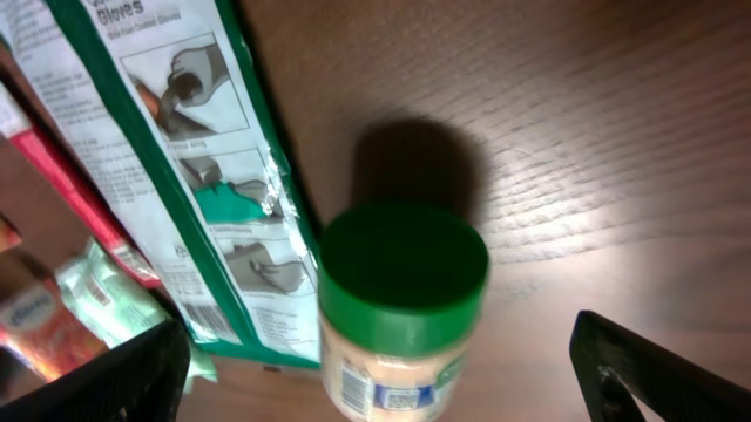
### Approaching the jar seen at (399, 317) to sweep it over to the glove packet seen at (176, 152): come at it from the right or left, in camera terms?
right

### Would denying that the glove packet seen at (176, 152) is to the left of the jar seen at (399, 317) be a mistake?
yes

### If this photo were turned upside down, which would then appear lower in it: the glove packet seen at (176, 152) or the jar seen at (399, 317)?
the glove packet

### Assuming the glove packet seen at (176, 152) and the jar seen at (399, 317) were identical in real size, which would cover more pixels, the jar seen at (399, 317) or the glove packet seen at (176, 152)?
the jar

